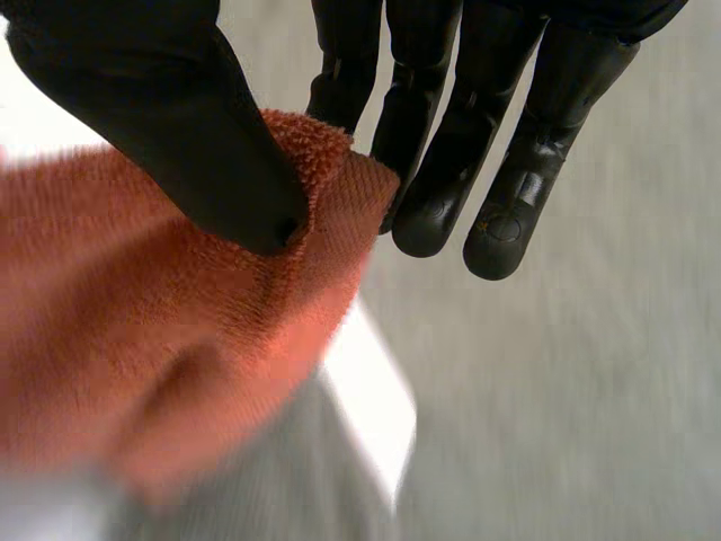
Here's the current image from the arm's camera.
Say whether the point at [437, 489] sits closer to the lens than the point at [653, 449] does. Format: JSON
Answer:
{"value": false}
Say whether the point at [710, 127] sits closer to the lens than the point at [480, 352] does. Format: JSON
Answer:
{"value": true}
Say whether the point at [470, 508] sits closer to the lens than the point at [720, 406] does. Format: JSON
Answer:
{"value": false}
